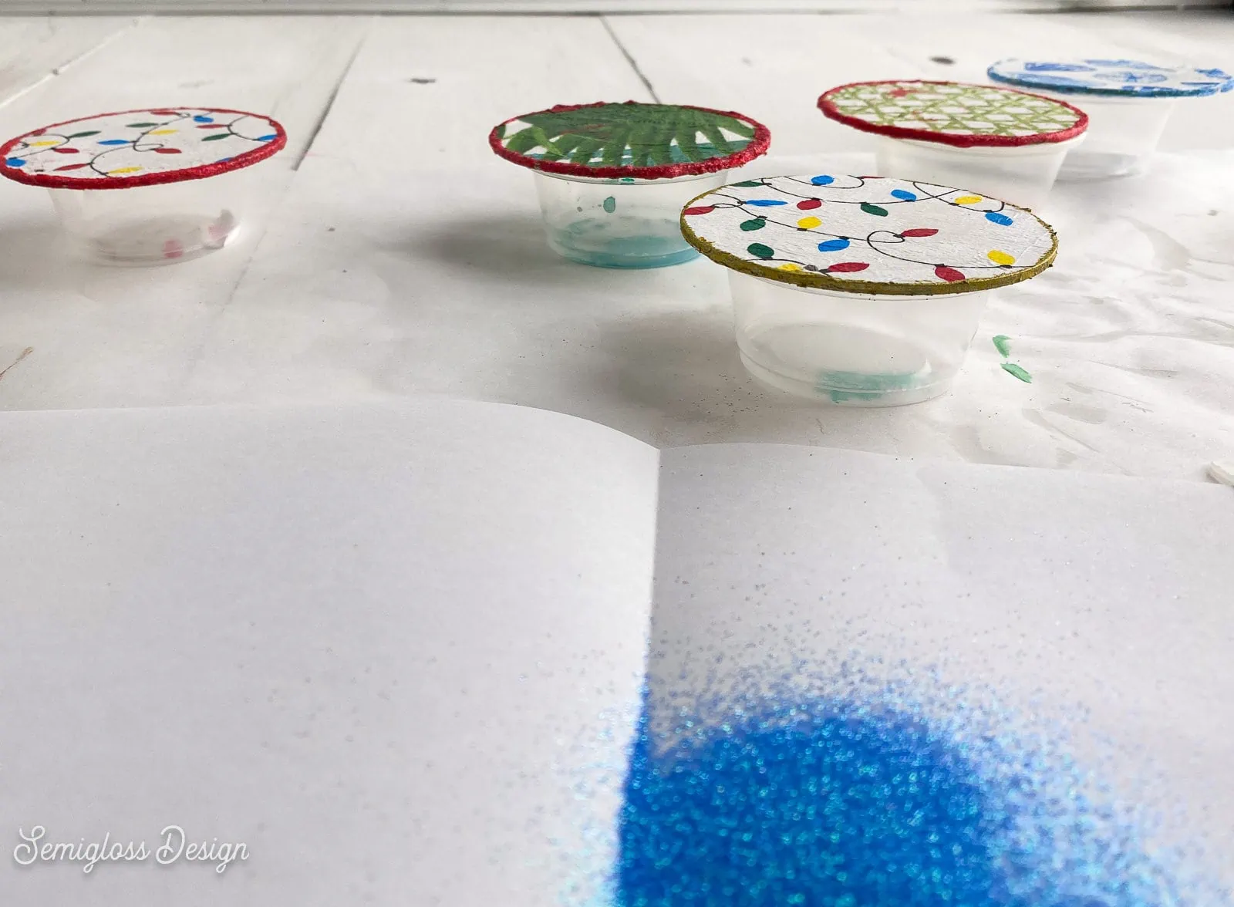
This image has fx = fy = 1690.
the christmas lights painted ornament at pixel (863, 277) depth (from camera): 374 mm
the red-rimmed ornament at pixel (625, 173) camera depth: 445 mm
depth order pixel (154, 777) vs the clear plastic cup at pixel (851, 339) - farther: The clear plastic cup at pixel (851, 339)
